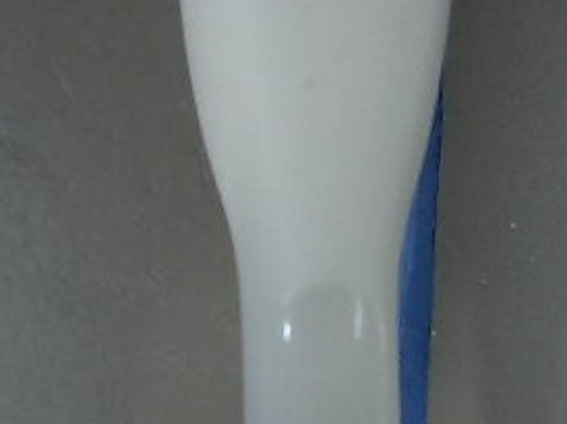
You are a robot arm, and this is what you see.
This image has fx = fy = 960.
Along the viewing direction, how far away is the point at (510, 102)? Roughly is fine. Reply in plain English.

The range from the camera to the point at (510, 102) is 20 cm.

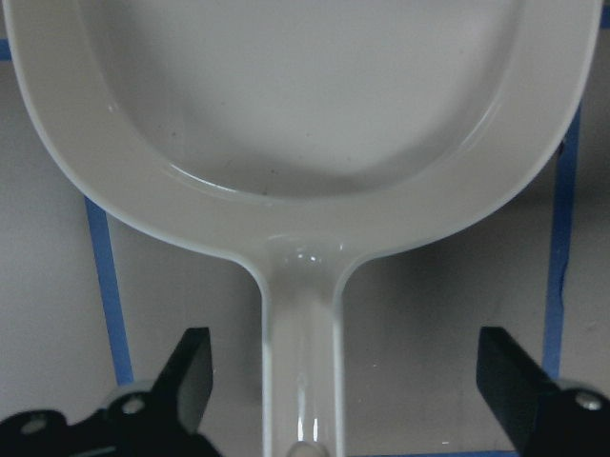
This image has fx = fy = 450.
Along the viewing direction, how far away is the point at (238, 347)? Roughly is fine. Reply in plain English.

The range from the camera to the point at (238, 347) is 25 cm.

